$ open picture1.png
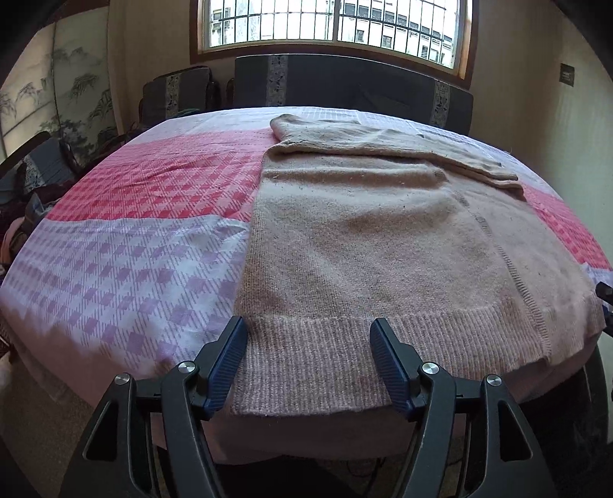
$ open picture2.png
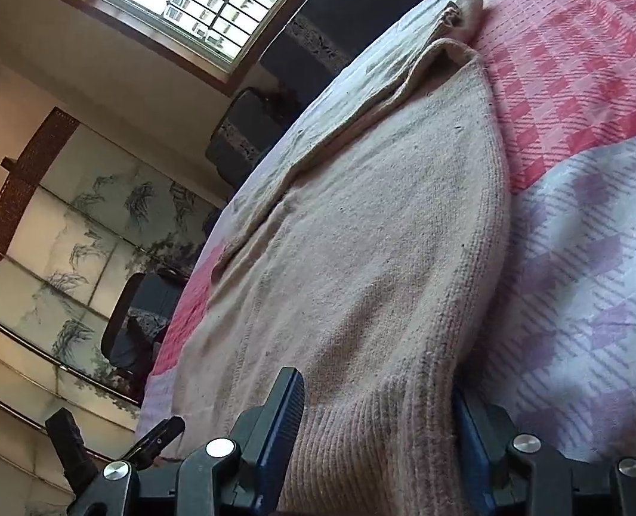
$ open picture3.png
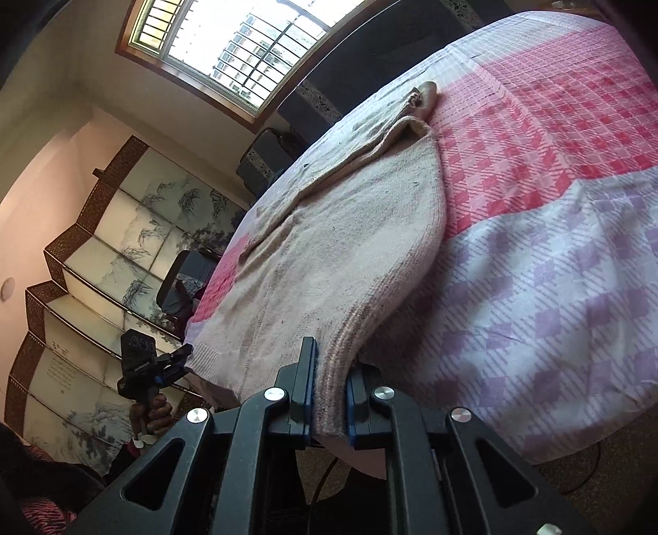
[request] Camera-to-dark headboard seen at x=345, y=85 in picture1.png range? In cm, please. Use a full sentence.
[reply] The distance from the camera to the dark headboard seen at x=345, y=85 in picture1.png is 109.2 centimeters.
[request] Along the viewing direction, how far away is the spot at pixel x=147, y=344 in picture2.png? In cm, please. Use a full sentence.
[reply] In camera coordinates, the spot at pixel x=147, y=344 in picture2.png has a depth of 161.9 centimeters.
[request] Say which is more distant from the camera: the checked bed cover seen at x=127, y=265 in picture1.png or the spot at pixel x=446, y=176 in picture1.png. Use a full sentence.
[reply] For the checked bed cover seen at x=127, y=265 in picture1.png versus the spot at pixel x=446, y=176 in picture1.png, the deeper object is the spot at pixel x=446, y=176 in picture1.png.
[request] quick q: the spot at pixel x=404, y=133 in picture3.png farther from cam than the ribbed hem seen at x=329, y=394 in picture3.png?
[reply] yes
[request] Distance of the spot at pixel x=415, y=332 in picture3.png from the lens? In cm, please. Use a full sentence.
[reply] From where the picture was taken, the spot at pixel x=415, y=332 in picture3.png is about 13.5 centimeters away.
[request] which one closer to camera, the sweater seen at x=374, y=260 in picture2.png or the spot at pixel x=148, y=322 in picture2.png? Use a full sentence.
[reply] Of the sweater seen at x=374, y=260 in picture2.png and the spot at pixel x=148, y=322 in picture2.png, the camera is closer to the sweater seen at x=374, y=260 in picture2.png.
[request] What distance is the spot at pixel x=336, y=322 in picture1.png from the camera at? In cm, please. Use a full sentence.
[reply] Seen from the camera, the spot at pixel x=336, y=322 in picture1.png lies at a depth of 13.0 centimeters.
